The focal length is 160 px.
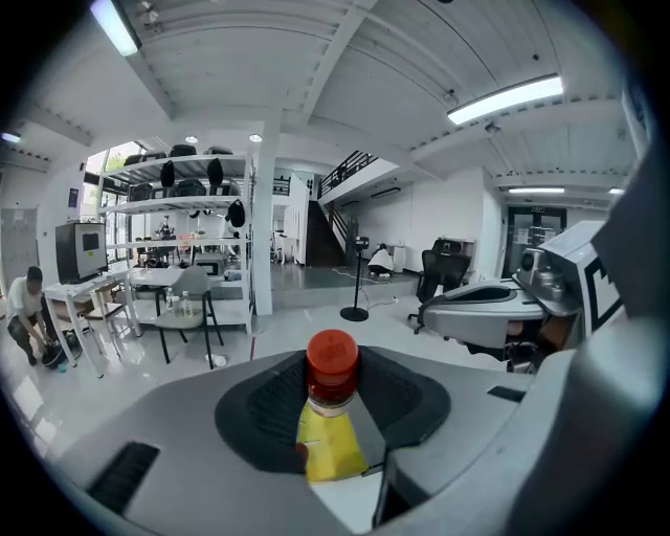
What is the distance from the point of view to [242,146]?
4.22 meters

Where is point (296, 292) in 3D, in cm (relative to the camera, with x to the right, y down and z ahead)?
(-58.8, 37.9, 239.3)

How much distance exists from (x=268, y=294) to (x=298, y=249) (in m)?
2.46

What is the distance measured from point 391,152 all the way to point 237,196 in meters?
2.68

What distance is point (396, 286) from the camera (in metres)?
3.11

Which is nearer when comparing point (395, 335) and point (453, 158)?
point (395, 335)

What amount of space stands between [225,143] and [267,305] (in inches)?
222.38

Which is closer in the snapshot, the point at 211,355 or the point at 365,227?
the point at 211,355

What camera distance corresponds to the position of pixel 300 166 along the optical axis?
7.32 meters

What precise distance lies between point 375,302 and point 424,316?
9.460 feet

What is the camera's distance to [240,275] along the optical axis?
63.07 inches

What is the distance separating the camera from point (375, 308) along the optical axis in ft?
8.56

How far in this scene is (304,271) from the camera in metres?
3.61

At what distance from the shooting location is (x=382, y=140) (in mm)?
2303

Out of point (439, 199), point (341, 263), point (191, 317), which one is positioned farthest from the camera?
point (341, 263)

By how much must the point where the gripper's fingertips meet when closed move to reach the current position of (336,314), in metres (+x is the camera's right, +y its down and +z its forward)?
(0.018, 0.648, 2.217)

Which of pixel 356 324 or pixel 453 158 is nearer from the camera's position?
pixel 356 324

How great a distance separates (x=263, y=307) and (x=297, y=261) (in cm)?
257.5

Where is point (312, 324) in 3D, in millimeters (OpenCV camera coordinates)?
(-295, 740, 2014)

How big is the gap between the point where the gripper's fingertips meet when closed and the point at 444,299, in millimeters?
104

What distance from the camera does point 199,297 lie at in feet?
3.73

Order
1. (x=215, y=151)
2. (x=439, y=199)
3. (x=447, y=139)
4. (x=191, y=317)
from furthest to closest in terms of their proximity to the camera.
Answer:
(x=439, y=199) > (x=447, y=139) > (x=215, y=151) > (x=191, y=317)

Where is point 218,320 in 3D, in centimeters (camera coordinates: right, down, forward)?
(-131.6, 59.7, 150.3)

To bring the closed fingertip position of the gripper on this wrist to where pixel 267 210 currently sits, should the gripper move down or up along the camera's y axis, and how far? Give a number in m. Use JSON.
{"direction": "up", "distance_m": 0.795}

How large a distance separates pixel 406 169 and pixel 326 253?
3.36 meters

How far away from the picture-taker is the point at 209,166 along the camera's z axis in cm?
109.3

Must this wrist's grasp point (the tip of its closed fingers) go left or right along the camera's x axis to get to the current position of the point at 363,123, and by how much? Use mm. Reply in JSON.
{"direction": "right", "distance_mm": 438}
